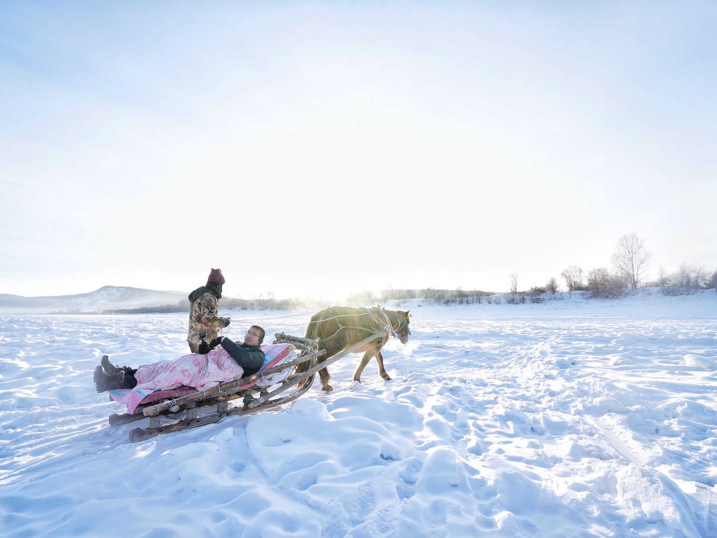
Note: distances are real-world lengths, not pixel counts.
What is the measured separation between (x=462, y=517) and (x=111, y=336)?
46.5ft

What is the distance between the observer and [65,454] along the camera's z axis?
11.1 ft

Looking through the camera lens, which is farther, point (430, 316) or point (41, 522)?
point (430, 316)

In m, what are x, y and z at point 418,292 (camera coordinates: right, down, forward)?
(8.08, 3.39, 43.01)

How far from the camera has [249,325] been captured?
20.0 metres

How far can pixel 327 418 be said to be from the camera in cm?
385

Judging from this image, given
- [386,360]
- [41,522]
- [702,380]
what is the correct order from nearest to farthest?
[41,522] < [702,380] < [386,360]

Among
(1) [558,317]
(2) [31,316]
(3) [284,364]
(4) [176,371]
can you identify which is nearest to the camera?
(4) [176,371]

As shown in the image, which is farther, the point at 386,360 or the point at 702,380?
the point at 386,360

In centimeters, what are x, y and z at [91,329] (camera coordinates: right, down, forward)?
(-1328, 306, 1528)

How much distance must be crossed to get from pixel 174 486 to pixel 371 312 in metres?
4.43

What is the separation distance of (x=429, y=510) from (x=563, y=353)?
7568mm

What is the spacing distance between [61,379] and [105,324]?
16.0 metres

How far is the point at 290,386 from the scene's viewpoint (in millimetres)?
4635

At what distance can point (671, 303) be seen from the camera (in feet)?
85.2

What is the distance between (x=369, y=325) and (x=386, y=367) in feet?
6.13

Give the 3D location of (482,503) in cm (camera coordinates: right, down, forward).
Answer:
(99, 189, 252)

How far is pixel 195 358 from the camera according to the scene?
12.6 ft

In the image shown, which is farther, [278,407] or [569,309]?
[569,309]

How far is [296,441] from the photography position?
335 centimetres

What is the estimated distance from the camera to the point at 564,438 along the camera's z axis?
146 inches

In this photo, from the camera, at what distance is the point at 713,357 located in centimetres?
673

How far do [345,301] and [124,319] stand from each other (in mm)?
19546
